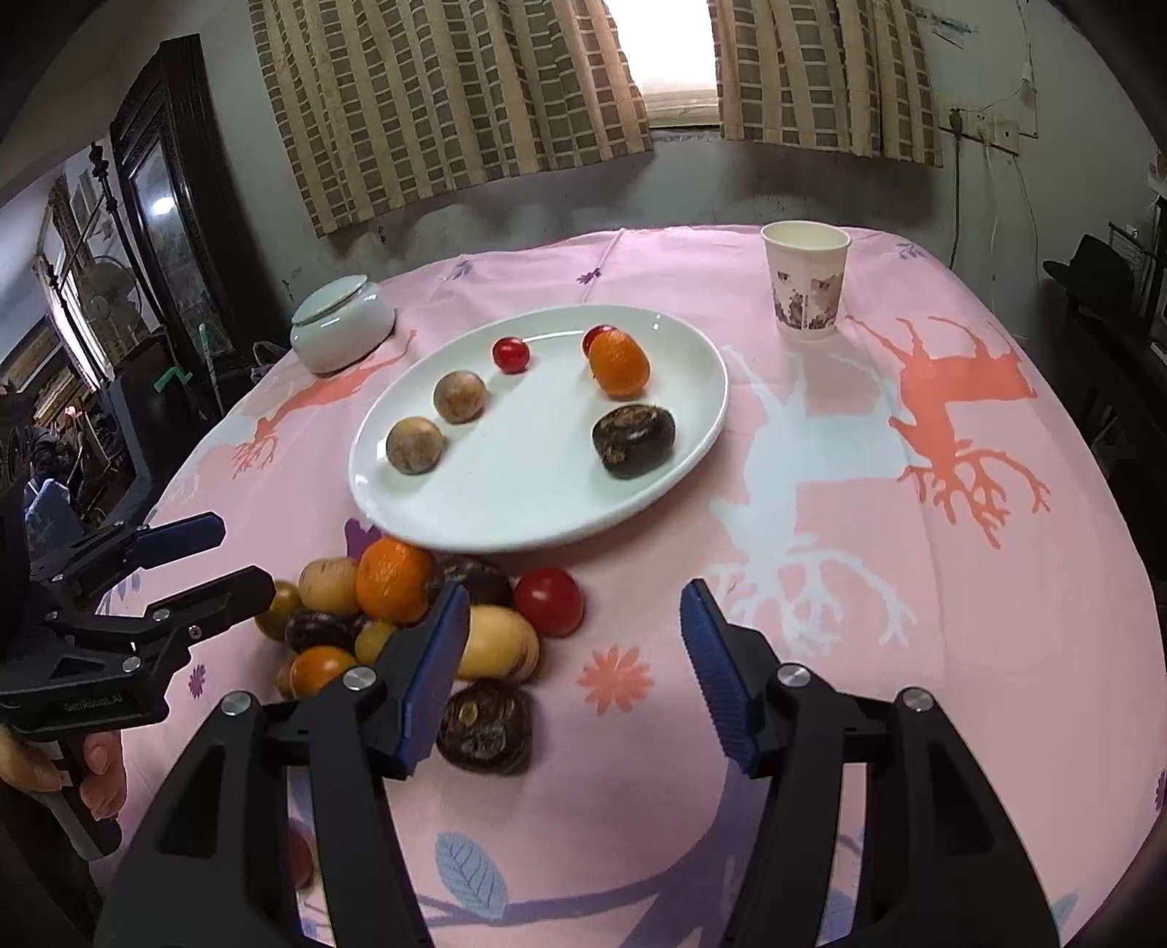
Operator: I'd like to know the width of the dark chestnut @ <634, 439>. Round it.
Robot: 2 in
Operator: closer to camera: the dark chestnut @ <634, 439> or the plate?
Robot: The dark chestnut
